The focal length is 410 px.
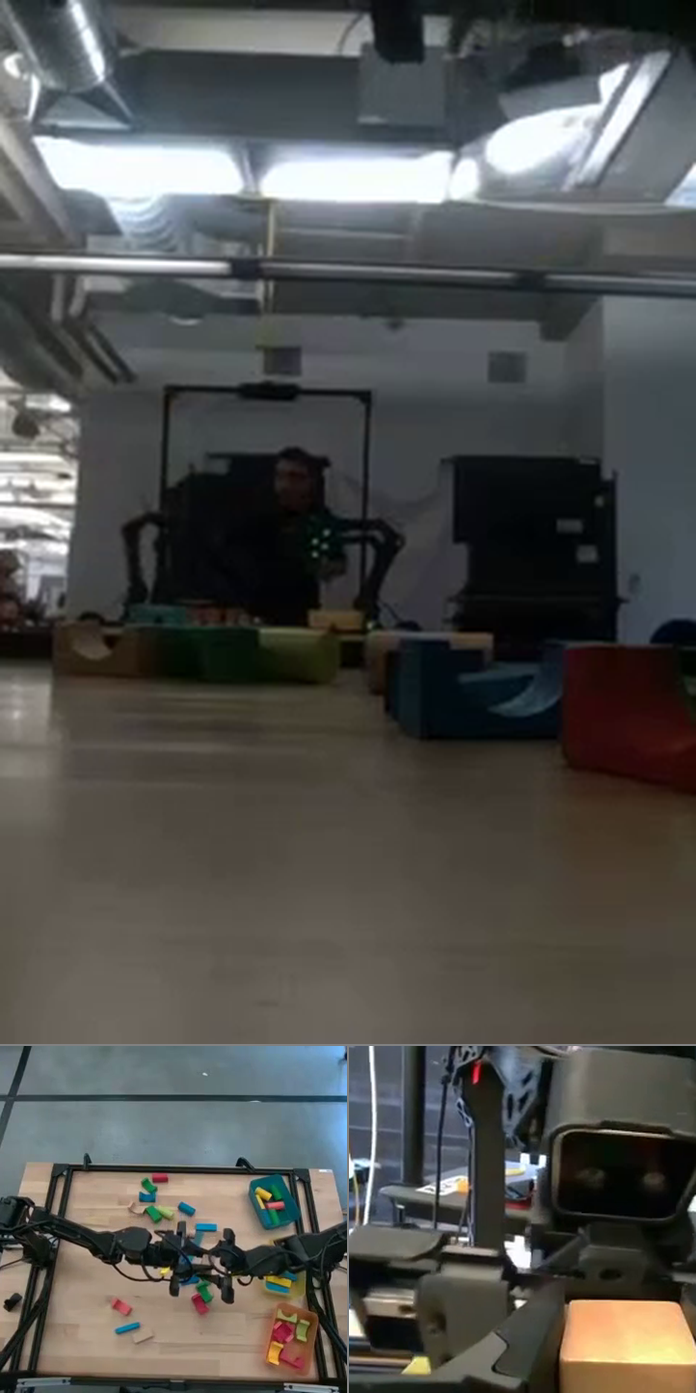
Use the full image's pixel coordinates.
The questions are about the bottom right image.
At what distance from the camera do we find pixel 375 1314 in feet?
0.513

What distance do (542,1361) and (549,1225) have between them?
82 mm

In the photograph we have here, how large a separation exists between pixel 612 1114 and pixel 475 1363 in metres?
0.080

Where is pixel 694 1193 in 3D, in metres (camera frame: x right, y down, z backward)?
(0.059, -0.009, -0.133)

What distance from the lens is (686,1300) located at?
0.090m

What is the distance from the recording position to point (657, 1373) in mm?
81

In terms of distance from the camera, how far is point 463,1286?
131 millimetres

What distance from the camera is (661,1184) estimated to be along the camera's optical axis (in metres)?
0.133

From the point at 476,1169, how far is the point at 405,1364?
270 millimetres

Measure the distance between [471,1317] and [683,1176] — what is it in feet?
0.269

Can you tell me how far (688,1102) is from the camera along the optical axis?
116mm

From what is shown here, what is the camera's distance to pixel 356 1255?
0.139m

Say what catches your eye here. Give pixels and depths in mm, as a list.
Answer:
- plain wood block (627, 1371): 82 mm

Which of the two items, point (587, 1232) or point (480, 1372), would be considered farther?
point (587, 1232)

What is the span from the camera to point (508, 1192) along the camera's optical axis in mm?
860

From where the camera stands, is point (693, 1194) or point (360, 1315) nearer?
point (693, 1194)

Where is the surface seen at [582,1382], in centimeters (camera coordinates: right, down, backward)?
(1.3, 3.5, -8.4)

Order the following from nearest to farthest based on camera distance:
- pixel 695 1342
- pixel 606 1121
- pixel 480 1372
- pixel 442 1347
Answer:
pixel 480 1372
pixel 695 1342
pixel 606 1121
pixel 442 1347
